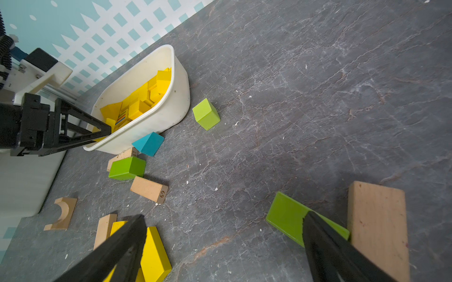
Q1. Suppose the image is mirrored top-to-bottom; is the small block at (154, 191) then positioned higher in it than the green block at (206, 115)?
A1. Yes.

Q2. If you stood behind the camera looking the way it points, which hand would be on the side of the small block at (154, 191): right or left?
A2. Left.

